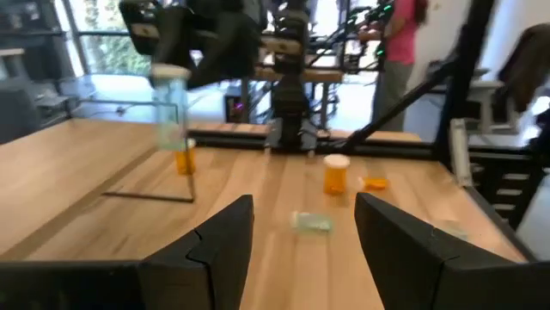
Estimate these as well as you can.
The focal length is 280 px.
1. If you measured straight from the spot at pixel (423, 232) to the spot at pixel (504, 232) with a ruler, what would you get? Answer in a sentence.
The spot at pixel (423, 232) and the spot at pixel (504, 232) sit about 0.494 meters from each other.
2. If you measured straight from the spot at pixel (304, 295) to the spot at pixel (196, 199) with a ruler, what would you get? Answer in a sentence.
The spot at pixel (304, 295) and the spot at pixel (196, 199) sit about 0.269 meters from each other.
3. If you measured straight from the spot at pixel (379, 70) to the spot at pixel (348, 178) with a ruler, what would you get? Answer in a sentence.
The spot at pixel (379, 70) and the spot at pixel (348, 178) sit about 1.693 meters from each other.
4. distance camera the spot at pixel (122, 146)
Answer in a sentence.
Along the camera's viewing axis, the spot at pixel (122, 146) is 0.360 meters out.
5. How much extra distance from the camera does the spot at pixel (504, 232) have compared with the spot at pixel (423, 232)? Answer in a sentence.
From the camera, the spot at pixel (504, 232) is more distant than the spot at pixel (423, 232) by 0.364 meters.
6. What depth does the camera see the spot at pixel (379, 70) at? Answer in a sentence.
The range from the camera to the spot at pixel (379, 70) is 2.019 meters.
